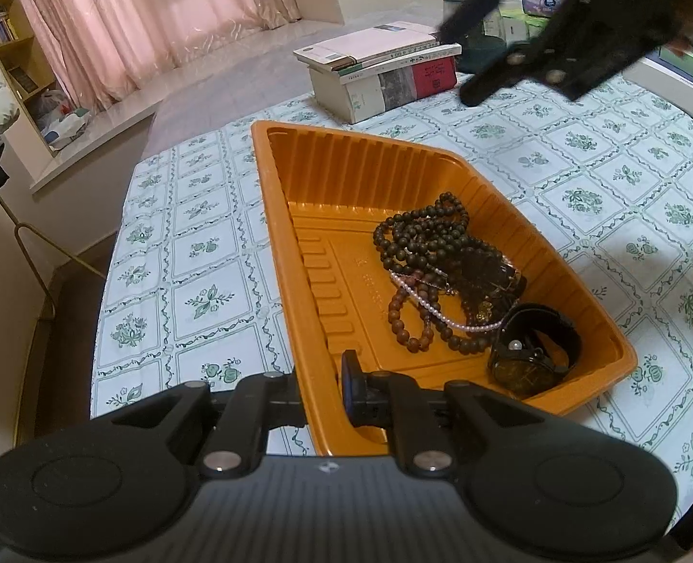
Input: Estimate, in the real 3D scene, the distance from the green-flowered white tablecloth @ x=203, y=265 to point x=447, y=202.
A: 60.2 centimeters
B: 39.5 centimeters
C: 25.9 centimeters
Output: C
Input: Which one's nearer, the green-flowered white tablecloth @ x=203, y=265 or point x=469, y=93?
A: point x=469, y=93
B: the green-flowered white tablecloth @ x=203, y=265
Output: A
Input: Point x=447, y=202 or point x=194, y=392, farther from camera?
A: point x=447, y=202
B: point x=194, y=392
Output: A
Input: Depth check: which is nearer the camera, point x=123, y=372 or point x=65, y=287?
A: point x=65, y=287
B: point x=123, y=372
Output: B
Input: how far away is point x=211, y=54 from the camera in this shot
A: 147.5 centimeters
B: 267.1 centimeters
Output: A
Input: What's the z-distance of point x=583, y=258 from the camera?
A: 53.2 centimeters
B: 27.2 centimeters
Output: B
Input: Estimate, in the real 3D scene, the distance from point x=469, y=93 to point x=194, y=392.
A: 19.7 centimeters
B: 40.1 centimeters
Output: A
